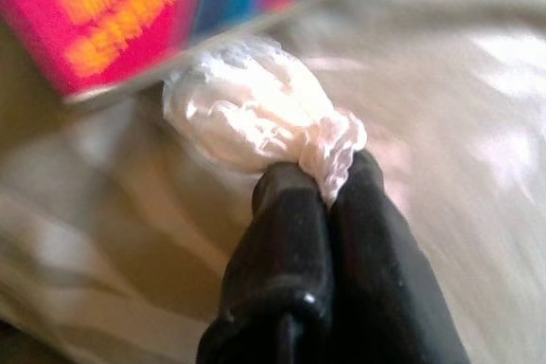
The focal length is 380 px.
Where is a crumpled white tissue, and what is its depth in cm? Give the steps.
Location: (251, 113)
Opposite edges: (228, 164), (312, 72)
Size in the image = √((312 - 228)² + (164 - 72)²) = 125 px
Actual size ≈ 3.4 cm
Distance = focal length · actual size / size in the image = 380 · 3.4 / 125 = 10.3 cm
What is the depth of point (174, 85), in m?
0.096
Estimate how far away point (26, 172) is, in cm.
9.8
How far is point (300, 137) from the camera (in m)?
0.094
